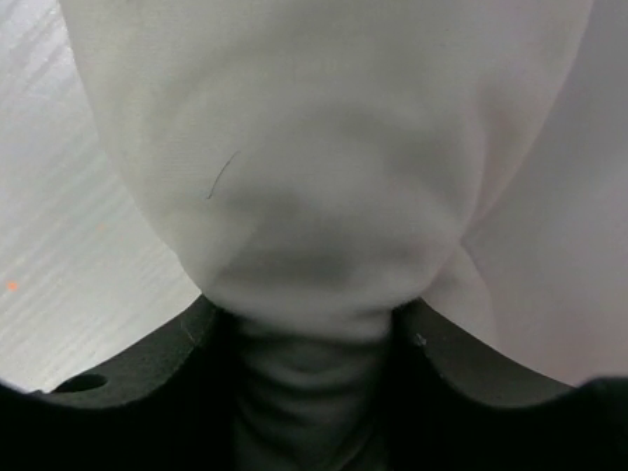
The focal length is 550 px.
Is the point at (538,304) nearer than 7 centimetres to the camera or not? No
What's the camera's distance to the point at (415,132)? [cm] 9.9
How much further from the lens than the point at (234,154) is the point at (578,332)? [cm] 8.1
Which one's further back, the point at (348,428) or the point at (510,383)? point at (348,428)
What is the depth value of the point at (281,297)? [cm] 10.1
